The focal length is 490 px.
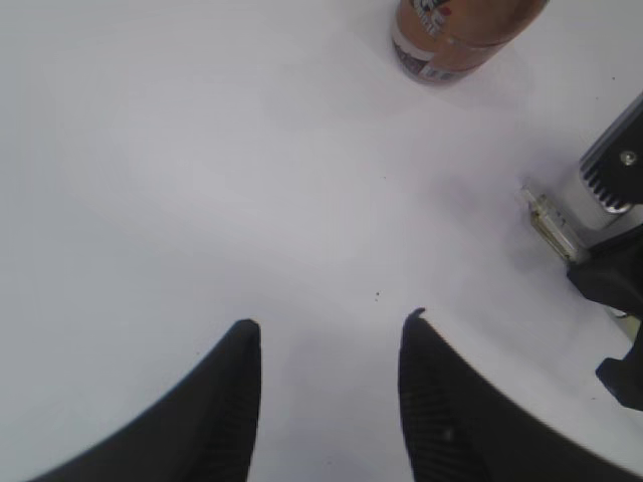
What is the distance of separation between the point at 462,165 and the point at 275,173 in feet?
0.355

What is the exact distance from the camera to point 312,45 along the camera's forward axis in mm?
280

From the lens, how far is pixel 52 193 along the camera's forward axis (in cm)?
26.0

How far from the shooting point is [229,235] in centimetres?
27.0

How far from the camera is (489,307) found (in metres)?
0.286

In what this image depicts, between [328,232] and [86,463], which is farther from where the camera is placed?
[328,232]

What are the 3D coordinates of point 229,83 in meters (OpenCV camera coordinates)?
(-0.051, -0.078, 0.273)

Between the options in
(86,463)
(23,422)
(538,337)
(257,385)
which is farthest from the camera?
(538,337)

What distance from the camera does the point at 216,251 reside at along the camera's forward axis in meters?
0.269

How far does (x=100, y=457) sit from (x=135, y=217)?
0.700ft

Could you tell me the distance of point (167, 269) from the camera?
0.870 feet

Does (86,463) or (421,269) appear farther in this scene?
(421,269)

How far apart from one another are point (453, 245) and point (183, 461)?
24.0 centimetres

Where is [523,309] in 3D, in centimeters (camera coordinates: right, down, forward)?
(11.7, 4.9, 28.8)

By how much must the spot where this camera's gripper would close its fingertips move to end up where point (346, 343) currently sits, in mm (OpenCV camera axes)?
(11, 35, 154)

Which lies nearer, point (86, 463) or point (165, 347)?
point (86, 463)

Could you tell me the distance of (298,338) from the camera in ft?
0.891

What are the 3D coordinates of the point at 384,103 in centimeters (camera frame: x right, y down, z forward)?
(3.6, -6.9, 28.4)

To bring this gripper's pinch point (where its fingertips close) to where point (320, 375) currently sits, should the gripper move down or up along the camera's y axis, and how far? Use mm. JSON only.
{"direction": "down", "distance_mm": 51}

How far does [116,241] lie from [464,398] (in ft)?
0.736

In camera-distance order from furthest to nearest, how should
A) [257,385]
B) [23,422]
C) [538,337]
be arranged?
[538,337], [23,422], [257,385]

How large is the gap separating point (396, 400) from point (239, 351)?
0.657ft

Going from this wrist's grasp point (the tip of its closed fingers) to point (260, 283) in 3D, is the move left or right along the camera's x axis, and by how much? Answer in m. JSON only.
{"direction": "left", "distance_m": 0.036}

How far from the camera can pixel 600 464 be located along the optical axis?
0.213ft

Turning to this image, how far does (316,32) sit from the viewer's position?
28.0cm

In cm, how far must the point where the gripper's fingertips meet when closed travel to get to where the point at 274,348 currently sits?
15.6

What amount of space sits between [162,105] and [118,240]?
76 millimetres
